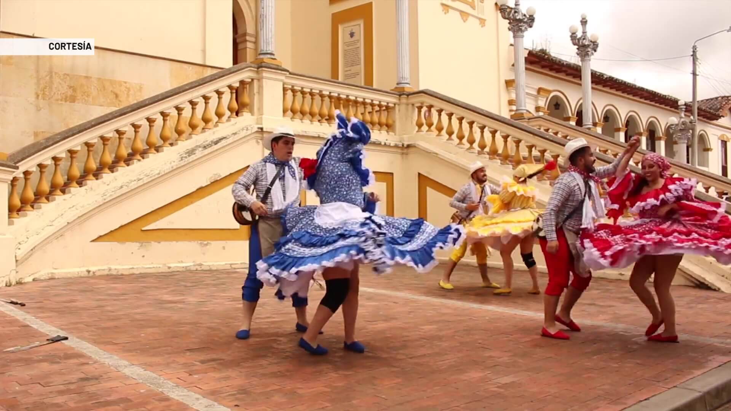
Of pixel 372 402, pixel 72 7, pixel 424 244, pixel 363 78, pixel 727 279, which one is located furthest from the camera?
pixel 363 78

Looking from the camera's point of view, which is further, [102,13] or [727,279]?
[102,13]

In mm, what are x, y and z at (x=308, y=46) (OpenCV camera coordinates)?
(-1603, -4447, 19391)

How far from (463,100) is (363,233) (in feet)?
49.4

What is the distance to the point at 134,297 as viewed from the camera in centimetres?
806

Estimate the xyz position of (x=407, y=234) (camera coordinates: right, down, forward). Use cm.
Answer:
(31, 22, 514)

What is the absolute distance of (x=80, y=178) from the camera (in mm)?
10352

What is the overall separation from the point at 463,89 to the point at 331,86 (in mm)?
7117

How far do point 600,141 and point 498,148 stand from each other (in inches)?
140

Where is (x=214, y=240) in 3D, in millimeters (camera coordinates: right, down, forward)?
(-2494, 574, 11422)

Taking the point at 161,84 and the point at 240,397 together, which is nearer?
the point at 240,397

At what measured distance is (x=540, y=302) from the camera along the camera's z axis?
8.60 metres

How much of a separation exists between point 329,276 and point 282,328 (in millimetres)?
1545

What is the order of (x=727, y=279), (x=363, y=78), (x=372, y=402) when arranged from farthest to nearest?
(x=363, y=78)
(x=727, y=279)
(x=372, y=402)

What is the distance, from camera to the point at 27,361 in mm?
4961

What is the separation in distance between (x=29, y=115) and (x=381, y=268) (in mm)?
9098

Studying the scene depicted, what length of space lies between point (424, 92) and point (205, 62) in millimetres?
4622

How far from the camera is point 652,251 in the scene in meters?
5.72

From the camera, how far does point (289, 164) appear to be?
5992 mm

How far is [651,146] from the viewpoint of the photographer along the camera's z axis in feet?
106

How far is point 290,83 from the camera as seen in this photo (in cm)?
1262

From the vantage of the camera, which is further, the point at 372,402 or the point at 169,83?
the point at 169,83

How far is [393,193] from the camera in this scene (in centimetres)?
1463
